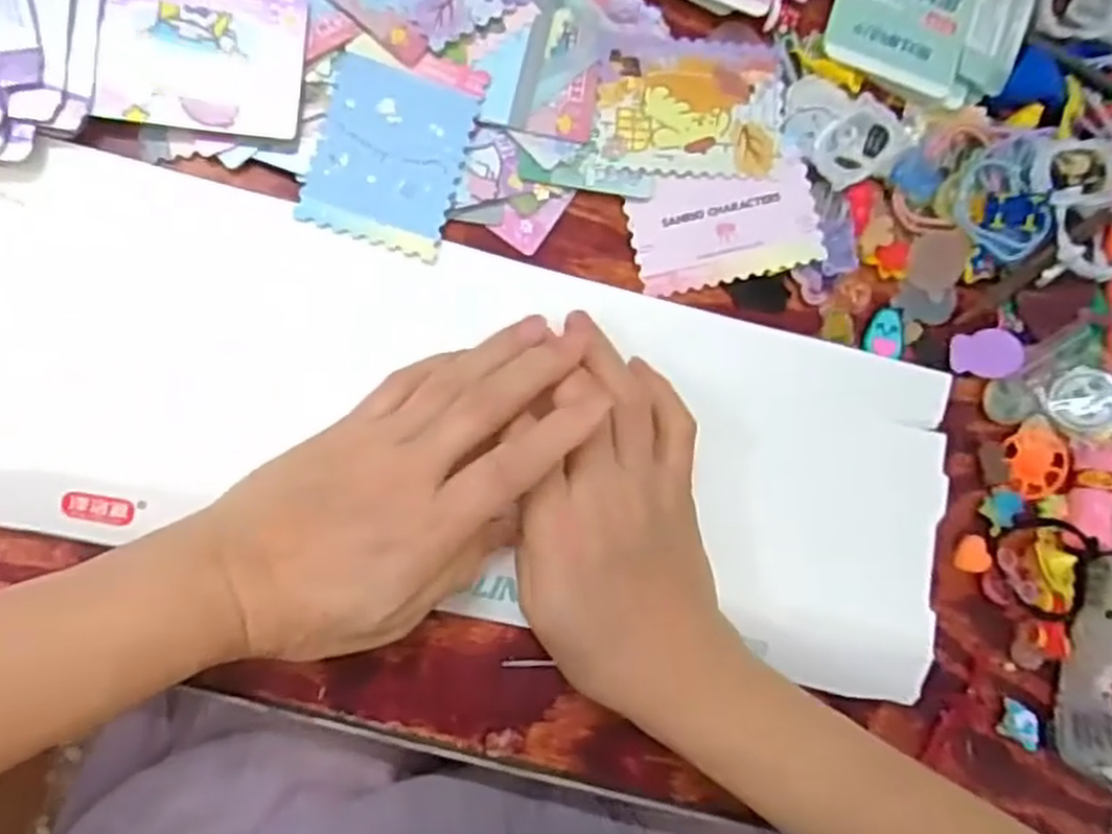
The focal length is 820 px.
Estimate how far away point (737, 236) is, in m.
0.374
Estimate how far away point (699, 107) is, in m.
0.373
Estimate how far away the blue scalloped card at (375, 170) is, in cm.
35.5
